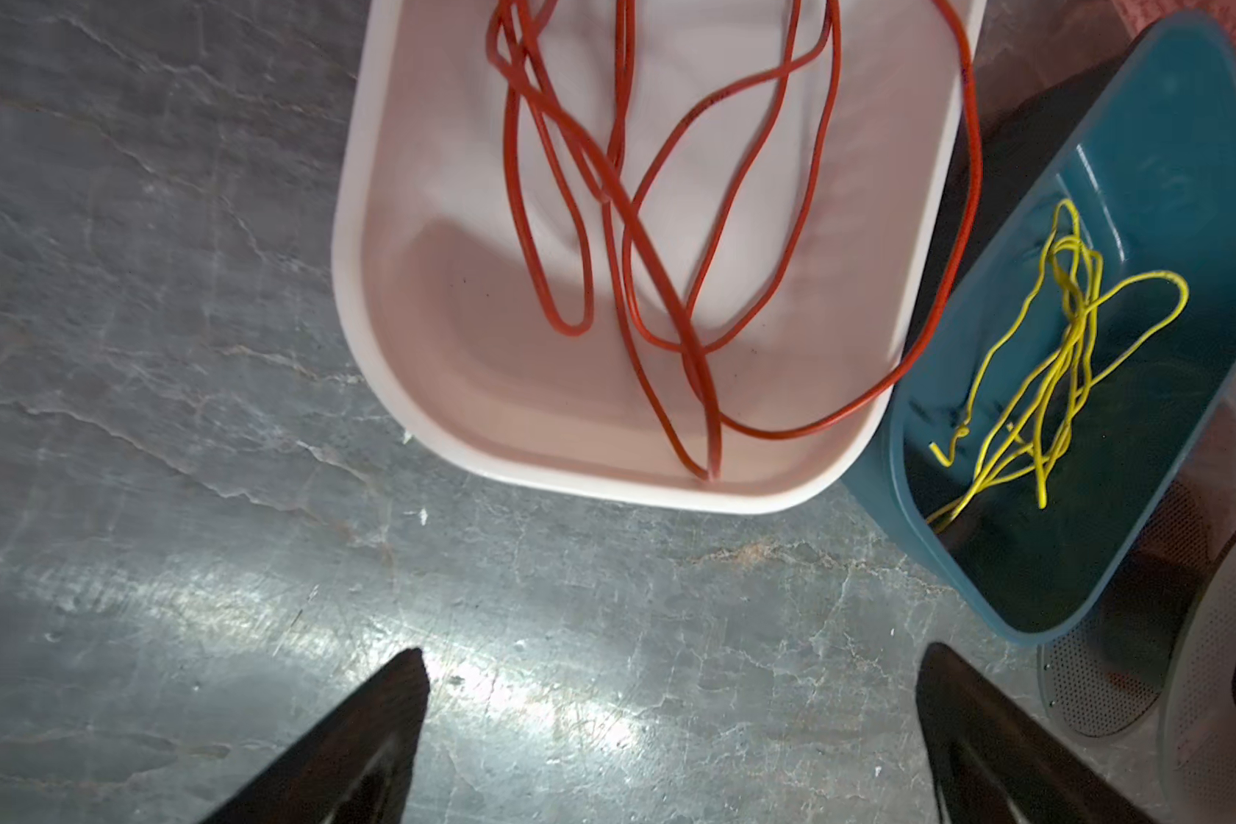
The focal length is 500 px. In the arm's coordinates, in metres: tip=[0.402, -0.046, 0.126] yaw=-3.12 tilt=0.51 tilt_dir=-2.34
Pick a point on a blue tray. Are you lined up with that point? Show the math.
Blue tray: pixel (1194, 185)
Where the gripper would land: (562, 496)
Offset right in the picture ≈ 0.318 m
Offset up in the picture ≈ 0.129 m
Picture right, in the arm's axes = (cos(yaw), sin(yaw)) = (cos(-3.12), sin(-3.12)) = (-1.000, -0.022)
Picture up, in the arm's axes = (-sin(yaw), cos(yaw)) = (0.022, -1.000)
Move = offset right · picture right + offset up · picture up = 0.318 · (-1.000, -0.022) + 0.129 · (0.022, -1.000) = (-0.315, -0.136) m
Target = tip + move = (0.402, -0.046) + (-0.315, -0.136) = (0.087, -0.182) m
Length of the move = √((-0.315)² + (-0.136)²) = 0.343 m
Lined up (within 0.02 m)? 0.343 ≥ 0.02, so no
